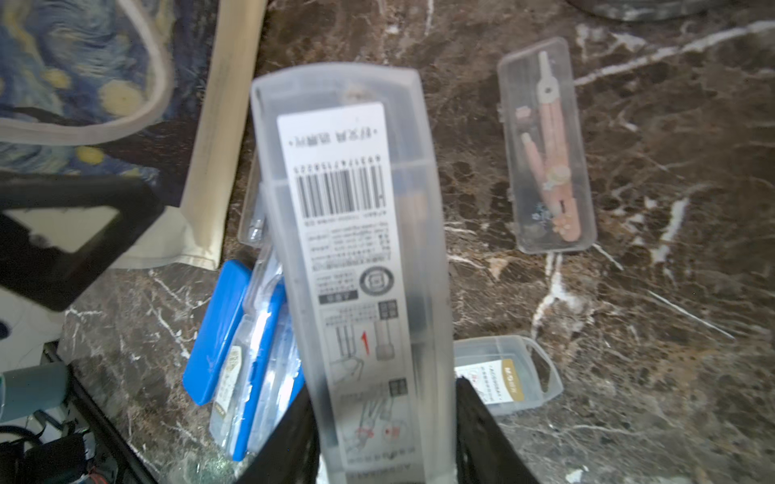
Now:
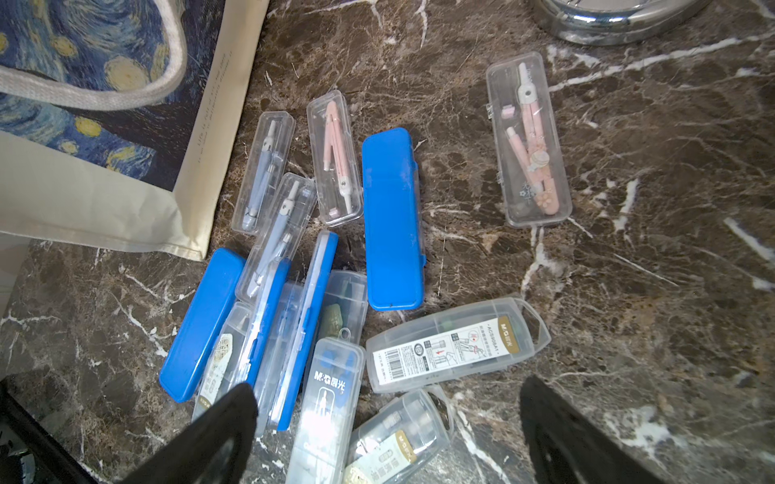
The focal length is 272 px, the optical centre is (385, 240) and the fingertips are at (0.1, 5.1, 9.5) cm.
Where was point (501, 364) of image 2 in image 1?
[504, 410]
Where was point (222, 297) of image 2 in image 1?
[231, 310]
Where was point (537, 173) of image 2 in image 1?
[555, 191]
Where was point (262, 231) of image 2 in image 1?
[266, 245]
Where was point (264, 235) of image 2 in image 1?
[267, 251]
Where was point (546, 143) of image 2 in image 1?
[568, 154]
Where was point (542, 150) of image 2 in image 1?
[563, 163]
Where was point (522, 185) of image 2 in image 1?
[535, 206]
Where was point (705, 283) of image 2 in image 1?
[772, 337]
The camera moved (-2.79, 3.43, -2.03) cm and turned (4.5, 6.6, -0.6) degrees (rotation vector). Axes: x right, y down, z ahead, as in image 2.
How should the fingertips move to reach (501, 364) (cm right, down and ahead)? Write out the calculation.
Match in image 1: (504, 410)
Lens distortion: small
Corrected for the turn = (504, 410) rotated by (-4.5, -6.6, 0.6) degrees = (472, 434)
Disparity in y = 434 - 364 = 70 px
Pixels from centre = 434 - 240 = 194 px
Depth = (focal length * move down - pixels from centre * move ahead) / disparity = (272 * 3.43 - 194 * (-2.03)) / 70 = (932.96 - (-393.82)) / 70 = 1326.78 / 70 = 19.0 cm
Right of the camera: about 8.1 cm
Down from the camera: about 8.1 cm
From the fingertips = (right, down, depth) - fingertips = (8.1, 8.1, 19.0) - (0.1, 5.1, 9.5) = (8.0, 3.0, 9.5) cm
Between the fingers? no
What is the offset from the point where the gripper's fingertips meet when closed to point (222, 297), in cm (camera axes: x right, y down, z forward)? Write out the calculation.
Match in image 1: (231, 310)
Lens distortion: small
Corrected for the turn = (231, 310) rotated by (-4.5, -6.6, 0.6) degrees = (181, 338)
Disparity in x = 181 - 222 = -41 px
Pixels from centre = 181 - 385 = -204 px
Depth = (focal length * move right - pixels from centre * move ahead) / disparity = (272 * (-2.79) - (-204) * (-2.03)) / (-41) = (-758.88 - 414.12) / (-41) = -1173 / (-41) = 28.6 cm
Right of the camera: about -17.3 cm
Down from the camera: about 5.6 cm
From the fingertips = (right, down, depth) - fingertips = (-17.3, 5.6, 28.6) - (0.1, 5.1, 9.5) = (-17.4, 0.5, 19.1) cm
Between the fingers? no
